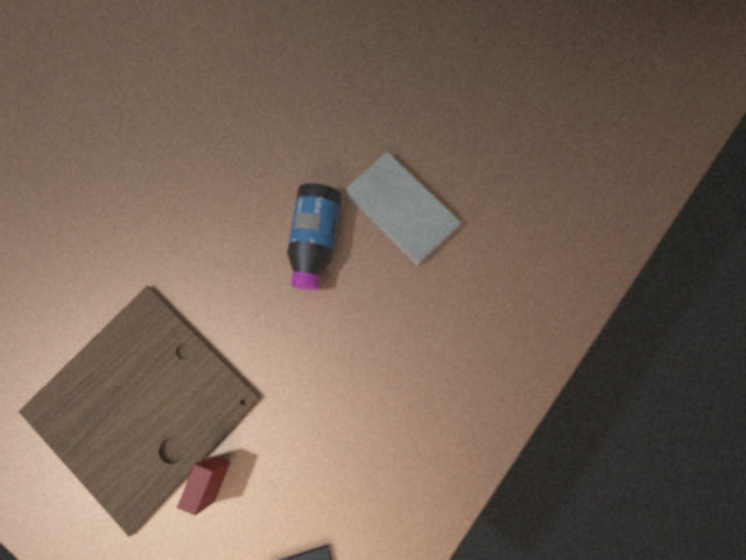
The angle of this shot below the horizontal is 78°.
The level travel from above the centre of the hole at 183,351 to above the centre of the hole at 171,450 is 101 mm.
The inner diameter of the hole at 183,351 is 18 mm.
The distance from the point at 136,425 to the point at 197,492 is 111 mm.
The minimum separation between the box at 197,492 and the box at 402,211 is 286 mm.
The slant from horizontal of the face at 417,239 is 0°.
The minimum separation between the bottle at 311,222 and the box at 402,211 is 8 mm.
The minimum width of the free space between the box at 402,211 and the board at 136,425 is 221 mm.
